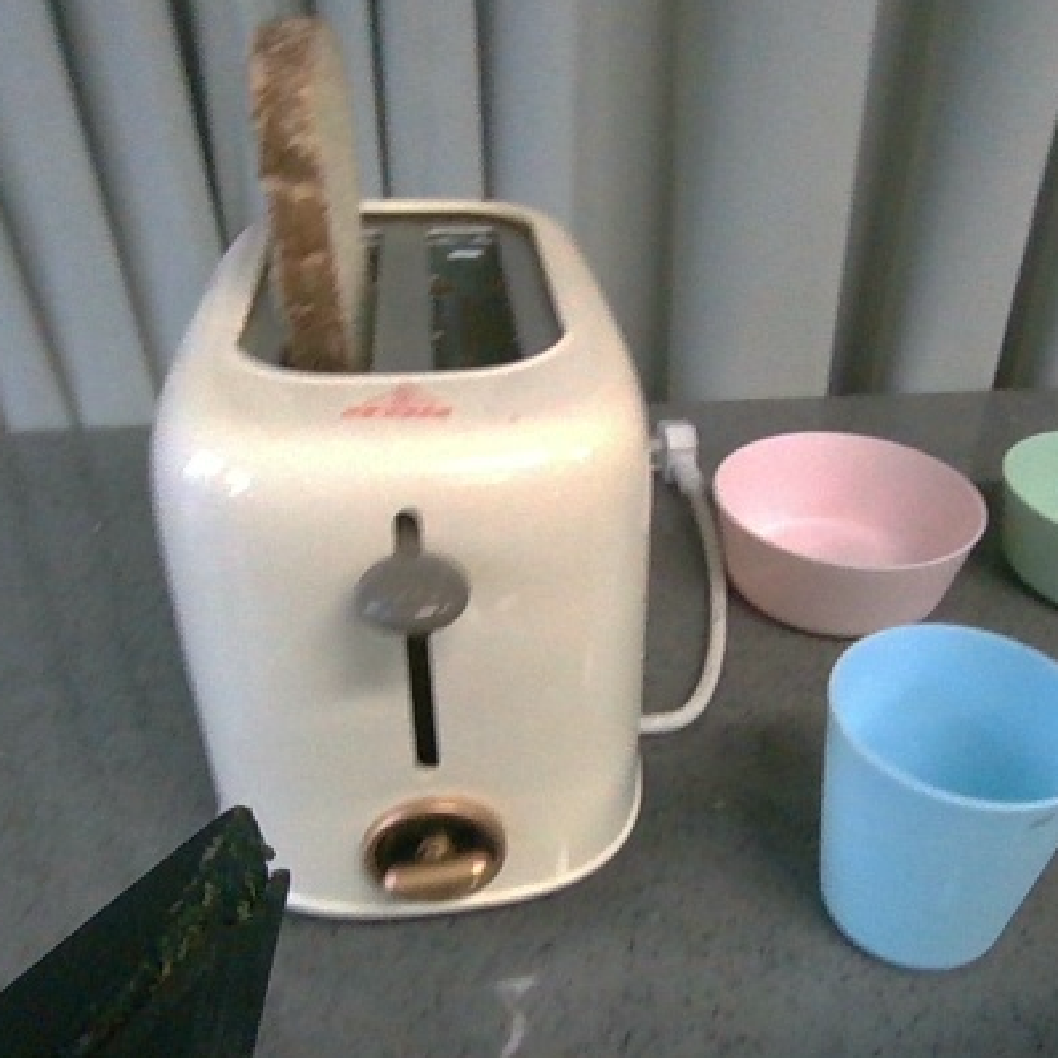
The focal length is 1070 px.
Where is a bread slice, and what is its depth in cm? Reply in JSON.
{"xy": [299, 99], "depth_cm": 26.6}
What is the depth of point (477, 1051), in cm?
28.8
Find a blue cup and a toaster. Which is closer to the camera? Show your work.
Blue cup: pixel (966, 756), depth ~ 32.6 cm
Toaster: pixel (405, 538), depth ~ 23.7 cm
Compare the depths: 23.7 < 32.6
Closer: toaster
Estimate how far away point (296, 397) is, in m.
0.247
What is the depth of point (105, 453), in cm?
55.7
